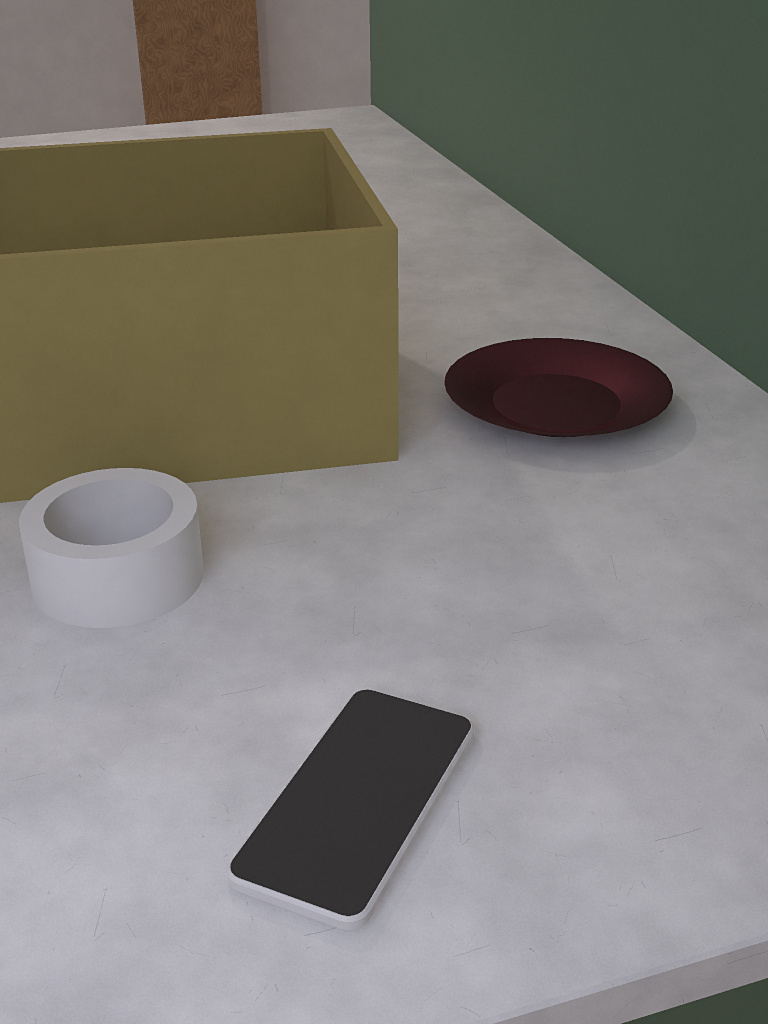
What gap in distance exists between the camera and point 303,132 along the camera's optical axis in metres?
1.009

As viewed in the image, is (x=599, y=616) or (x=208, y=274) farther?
(x=208, y=274)

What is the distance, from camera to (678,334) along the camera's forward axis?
1.078 meters

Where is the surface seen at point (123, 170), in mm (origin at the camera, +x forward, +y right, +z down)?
(996, -208, -273)

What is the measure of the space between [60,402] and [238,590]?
0.183 m

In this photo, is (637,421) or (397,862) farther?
(637,421)

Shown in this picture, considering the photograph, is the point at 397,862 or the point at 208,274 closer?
the point at 397,862

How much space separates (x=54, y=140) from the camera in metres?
1.639

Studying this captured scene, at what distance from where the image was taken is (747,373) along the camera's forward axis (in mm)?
1001

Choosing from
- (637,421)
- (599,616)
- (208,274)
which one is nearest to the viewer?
(599,616)

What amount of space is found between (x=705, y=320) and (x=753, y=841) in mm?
573

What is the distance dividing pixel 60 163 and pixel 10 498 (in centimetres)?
30.0

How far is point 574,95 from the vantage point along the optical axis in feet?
3.938

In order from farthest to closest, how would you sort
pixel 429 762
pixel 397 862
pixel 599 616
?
1. pixel 599 616
2. pixel 429 762
3. pixel 397 862

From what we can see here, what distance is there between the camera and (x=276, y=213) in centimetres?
103.9

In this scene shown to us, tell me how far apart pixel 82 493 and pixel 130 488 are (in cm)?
2.9

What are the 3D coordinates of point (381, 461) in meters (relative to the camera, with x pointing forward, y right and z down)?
(0.888, -0.002, -0.036)

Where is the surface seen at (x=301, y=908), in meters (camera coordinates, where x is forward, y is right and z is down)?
(0.539, -0.036, 0.171)

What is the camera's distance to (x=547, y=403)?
958 mm

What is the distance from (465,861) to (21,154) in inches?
26.69

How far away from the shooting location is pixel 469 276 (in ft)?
3.943

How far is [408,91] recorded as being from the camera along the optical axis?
1.641 meters

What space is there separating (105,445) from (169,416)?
1.87 inches
